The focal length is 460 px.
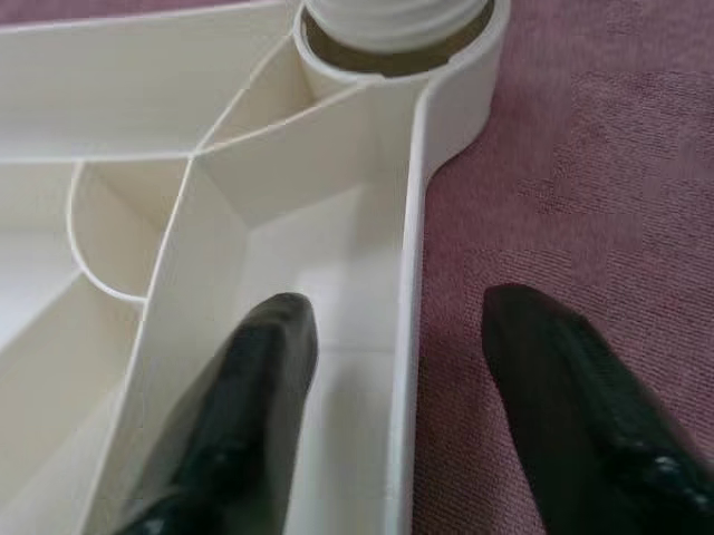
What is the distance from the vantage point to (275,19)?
0.480 feet

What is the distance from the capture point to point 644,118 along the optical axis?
0.452ft

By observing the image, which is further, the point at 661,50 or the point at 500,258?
the point at 661,50

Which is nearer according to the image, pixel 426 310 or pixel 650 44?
pixel 426 310

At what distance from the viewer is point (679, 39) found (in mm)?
148

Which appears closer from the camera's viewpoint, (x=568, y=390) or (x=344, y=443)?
(x=568, y=390)

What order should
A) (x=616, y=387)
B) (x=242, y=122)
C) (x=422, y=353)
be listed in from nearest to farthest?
(x=616, y=387) → (x=422, y=353) → (x=242, y=122)

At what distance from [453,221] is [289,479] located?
0.089 m

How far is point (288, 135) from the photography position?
0.435ft

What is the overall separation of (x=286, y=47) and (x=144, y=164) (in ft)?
0.184

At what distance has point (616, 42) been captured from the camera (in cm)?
15.3

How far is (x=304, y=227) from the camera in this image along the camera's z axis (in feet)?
0.504

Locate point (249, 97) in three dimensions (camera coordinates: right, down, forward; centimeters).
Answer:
(-3.4, -5.2, 14.0)

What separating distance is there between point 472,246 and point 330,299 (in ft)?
0.150

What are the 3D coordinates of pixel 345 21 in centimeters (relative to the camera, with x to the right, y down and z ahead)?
(-0.4, -6.2, 11.5)

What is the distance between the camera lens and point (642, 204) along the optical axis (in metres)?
0.126

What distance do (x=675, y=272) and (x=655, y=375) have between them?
0.094 ft

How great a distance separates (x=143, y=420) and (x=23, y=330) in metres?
0.051

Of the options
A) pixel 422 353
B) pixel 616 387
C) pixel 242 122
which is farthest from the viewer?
pixel 242 122

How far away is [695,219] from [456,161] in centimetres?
6.7

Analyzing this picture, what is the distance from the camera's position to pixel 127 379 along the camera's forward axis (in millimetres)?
106

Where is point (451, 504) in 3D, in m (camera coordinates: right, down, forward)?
(0.020, 0.054, 0.101)

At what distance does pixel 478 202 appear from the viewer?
13.6 cm
